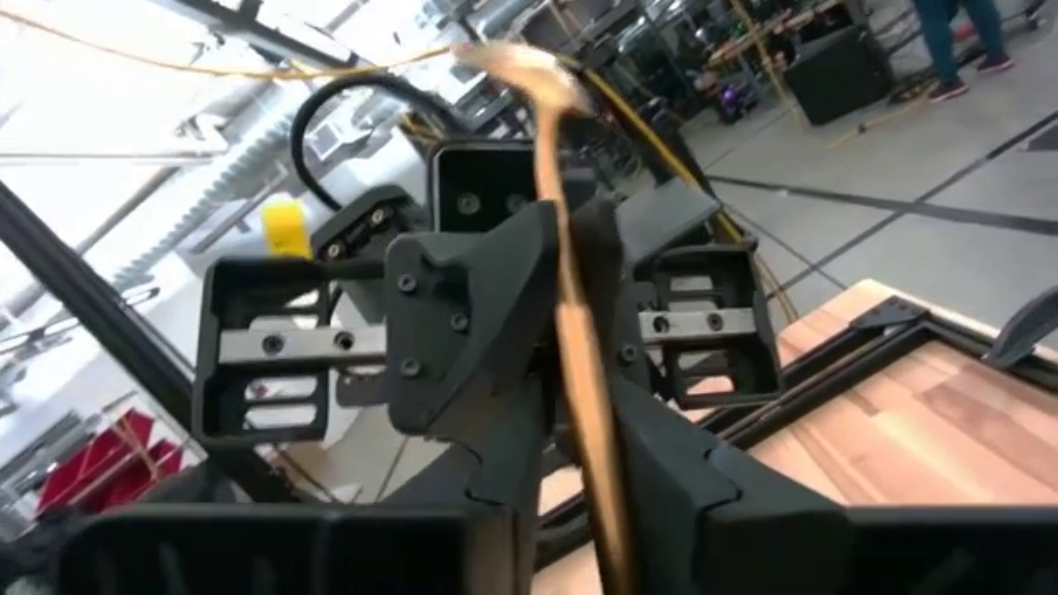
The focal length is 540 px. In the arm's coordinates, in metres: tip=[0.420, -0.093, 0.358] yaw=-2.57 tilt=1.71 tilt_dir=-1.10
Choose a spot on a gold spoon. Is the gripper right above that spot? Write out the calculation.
Gold spoon: pixel (592, 432)
Going straight down, the gripper lands: below the image
Error right in the image ~ 0.001 m
Error up in the image ~ -0.021 m (measured in the arm's xy plane; from this camera angle, the point appears above the landing spot)
Image right, in the arm's axes = (cos(yaw), sin(yaw)) = (cos(-2.57), sin(-2.57)) = (-0.841, -0.541)
Image up, in the arm's axes = (-sin(yaw), cos(yaw)) = (0.541, -0.841)
Move = error right * image right + error up * image up = 0.001 * (-0.841, -0.541) + (-0.021) * (0.541, -0.841) = (-0.012, 0.017) m
New position = tip + move = (0.420, -0.093) + (-0.012, 0.017) = (0.408, -0.076) m
Distance to move = sqrt((-0.012)**2 + 0.017**2) = 0.021 m
Lined up (within 0.02 m)? 0.021 >= 0.02, so no
